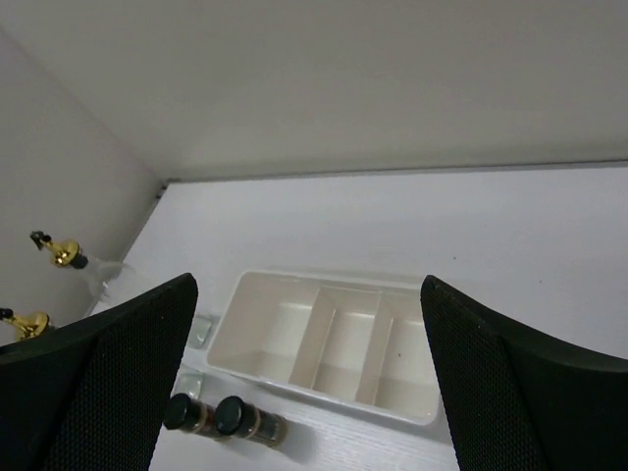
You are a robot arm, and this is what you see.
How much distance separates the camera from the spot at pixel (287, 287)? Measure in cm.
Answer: Close to 55.1 cm.
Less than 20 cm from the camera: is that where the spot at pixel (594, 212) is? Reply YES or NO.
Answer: NO
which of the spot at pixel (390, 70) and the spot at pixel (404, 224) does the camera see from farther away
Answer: The spot at pixel (404, 224) is further.
